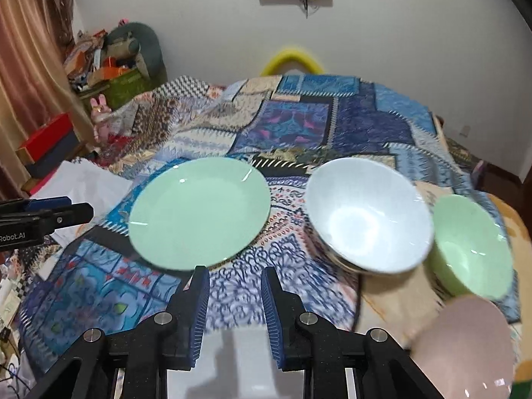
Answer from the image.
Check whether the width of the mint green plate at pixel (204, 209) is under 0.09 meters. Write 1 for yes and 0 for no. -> 0
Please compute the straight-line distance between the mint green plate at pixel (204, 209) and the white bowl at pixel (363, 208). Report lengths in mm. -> ~197 millimeters
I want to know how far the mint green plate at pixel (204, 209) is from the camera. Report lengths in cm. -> ~30.1 centimeters
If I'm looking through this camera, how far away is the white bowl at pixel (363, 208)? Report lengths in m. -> ~0.248 meters
